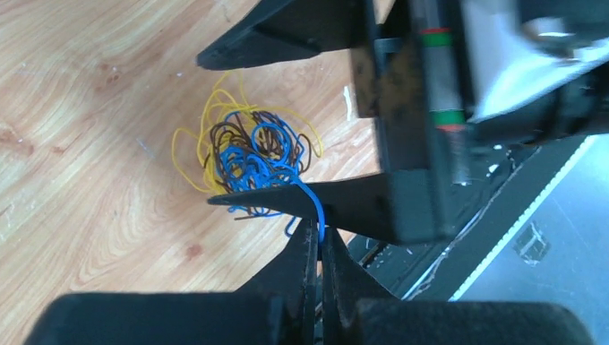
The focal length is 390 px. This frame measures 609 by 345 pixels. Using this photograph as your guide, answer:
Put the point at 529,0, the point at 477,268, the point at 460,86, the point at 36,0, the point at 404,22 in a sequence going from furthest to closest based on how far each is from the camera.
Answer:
the point at 477,268
the point at 36,0
the point at 404,22
the point at 460,86
the point at 529,0

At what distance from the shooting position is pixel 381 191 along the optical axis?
111 mm

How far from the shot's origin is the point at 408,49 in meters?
0.116

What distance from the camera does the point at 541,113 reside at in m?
0.141

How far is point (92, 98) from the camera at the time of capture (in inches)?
12.86

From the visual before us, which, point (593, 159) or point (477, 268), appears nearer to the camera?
point (477, 268)

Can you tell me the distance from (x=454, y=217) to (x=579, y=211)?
0.532 m

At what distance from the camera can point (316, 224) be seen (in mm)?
140

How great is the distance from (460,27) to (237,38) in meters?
0.102

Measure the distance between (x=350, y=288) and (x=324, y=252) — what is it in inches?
1.05

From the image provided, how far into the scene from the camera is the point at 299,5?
15.9 centimetres

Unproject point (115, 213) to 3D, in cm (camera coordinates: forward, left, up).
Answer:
(34.5, 16.6, -3.6)

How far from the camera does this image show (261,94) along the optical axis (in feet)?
1.204

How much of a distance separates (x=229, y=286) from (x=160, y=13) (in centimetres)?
25.7

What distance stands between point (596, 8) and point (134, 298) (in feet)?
0.262

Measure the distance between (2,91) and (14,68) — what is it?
0.81 inches

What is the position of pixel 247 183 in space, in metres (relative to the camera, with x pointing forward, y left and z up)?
(0.353, 0.051, -0.010)

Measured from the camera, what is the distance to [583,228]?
0.518 metres

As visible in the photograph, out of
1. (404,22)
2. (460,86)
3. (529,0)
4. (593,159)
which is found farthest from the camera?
(593,159)

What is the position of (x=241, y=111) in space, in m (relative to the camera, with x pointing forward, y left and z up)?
(0.363, 0.058, 0.056)

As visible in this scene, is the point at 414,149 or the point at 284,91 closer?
the point at 414,149

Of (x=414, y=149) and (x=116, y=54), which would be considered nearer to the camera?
(x=414, y=149)

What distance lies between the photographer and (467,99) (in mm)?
108
